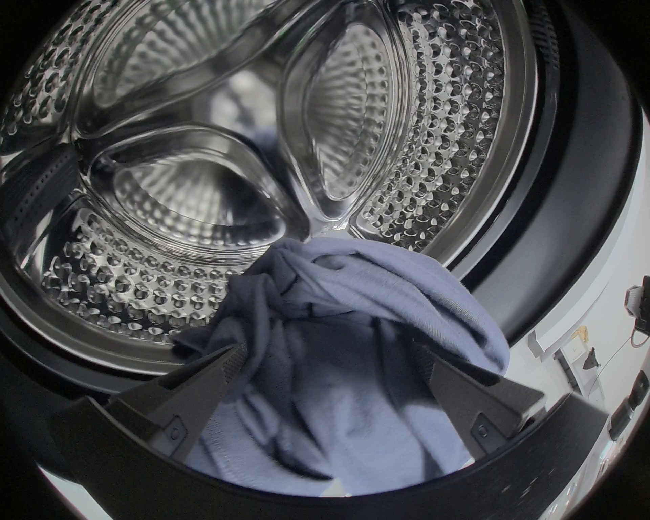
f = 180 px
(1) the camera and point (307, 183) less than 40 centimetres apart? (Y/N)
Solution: Y
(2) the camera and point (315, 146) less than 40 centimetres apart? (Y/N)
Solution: Y
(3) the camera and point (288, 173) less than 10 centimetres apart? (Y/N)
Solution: N
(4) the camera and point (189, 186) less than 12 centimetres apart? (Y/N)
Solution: N
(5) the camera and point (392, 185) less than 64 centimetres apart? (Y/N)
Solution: Y
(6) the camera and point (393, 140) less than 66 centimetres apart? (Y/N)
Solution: Y
